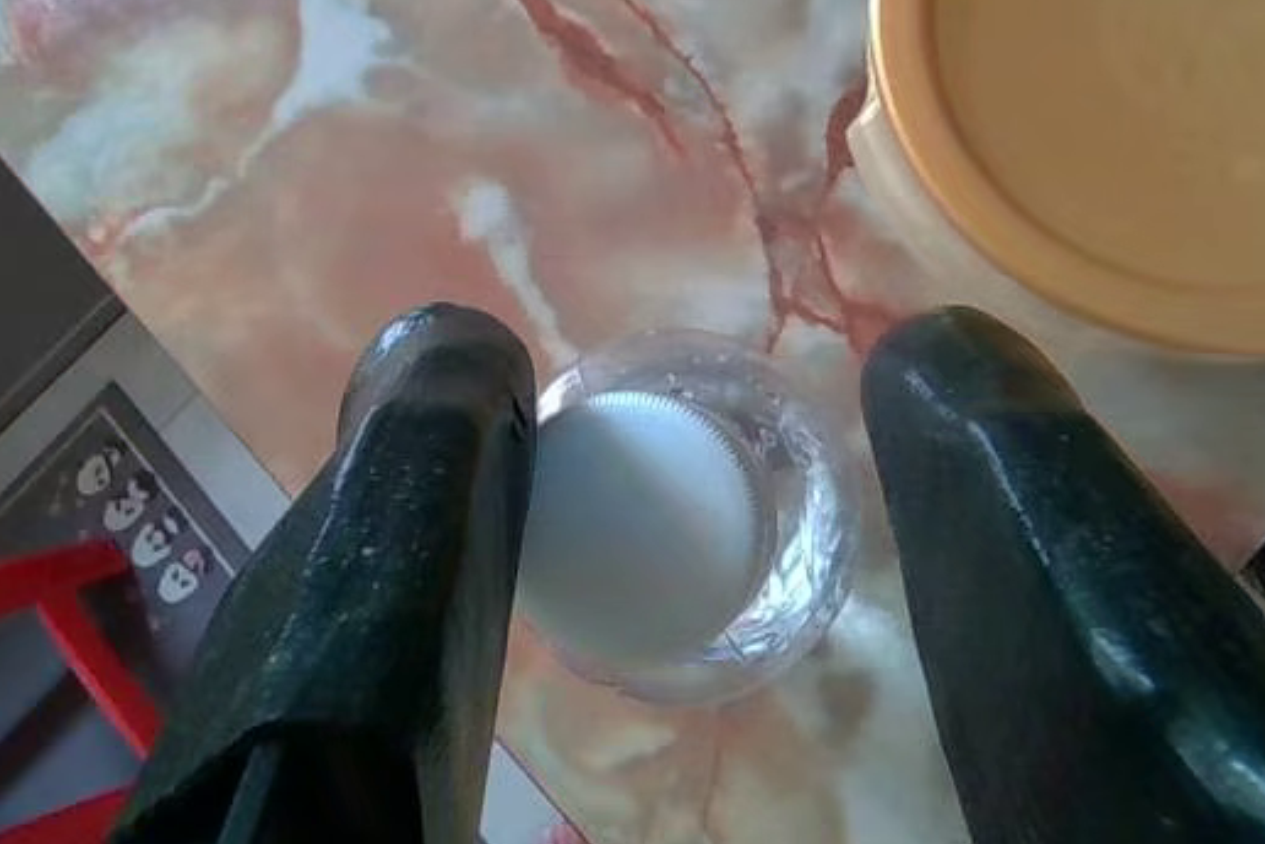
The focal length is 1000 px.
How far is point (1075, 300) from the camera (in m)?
0.174
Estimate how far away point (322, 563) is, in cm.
6.1
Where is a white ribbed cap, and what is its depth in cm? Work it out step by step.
Pixel: (643, 521)
Opposite edges: (626, 669), (662, 397)
Size in the image = sqrt((662 - 626)^2 + (669 - 397)^2) = 274 px
Actual size ≈ 2.7 cm
Depth = focal length * actual size / size in the image = 1000 * 2.7 / 274 = 9.9 cm
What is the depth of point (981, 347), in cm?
9.0
